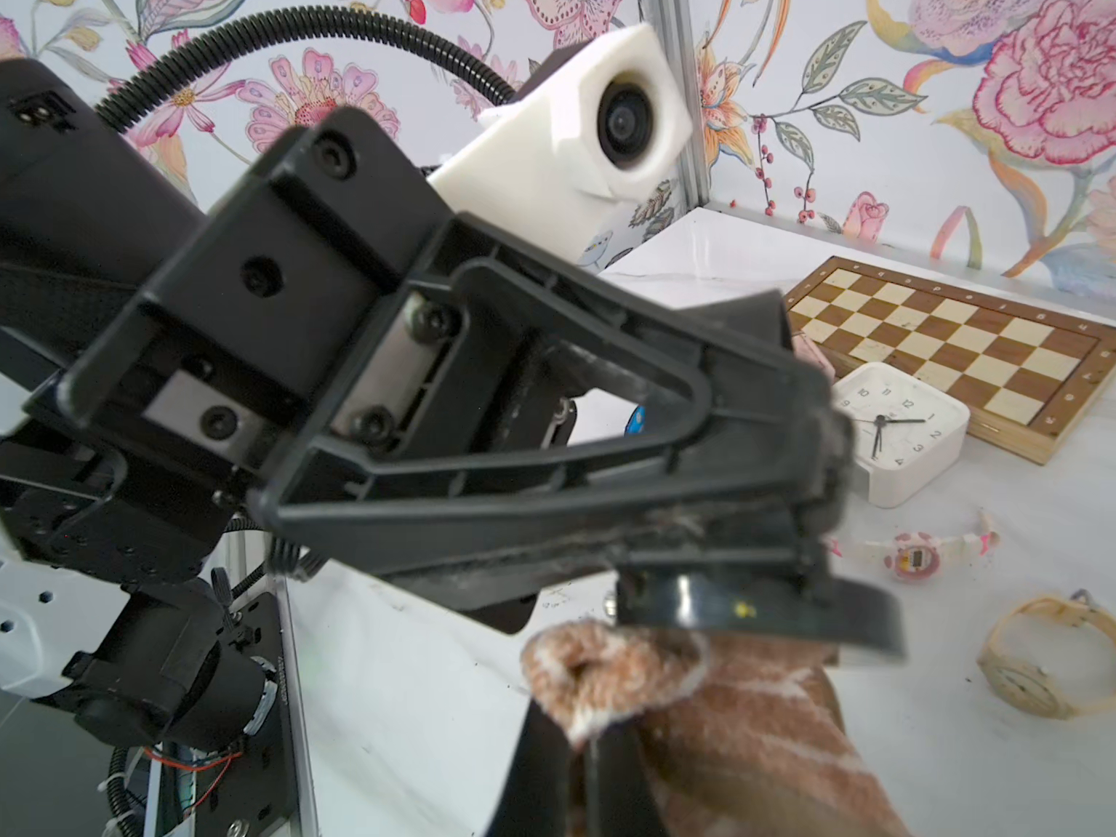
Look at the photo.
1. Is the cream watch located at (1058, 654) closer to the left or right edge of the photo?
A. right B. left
A
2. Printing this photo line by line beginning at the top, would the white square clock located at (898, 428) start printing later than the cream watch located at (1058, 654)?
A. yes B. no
B
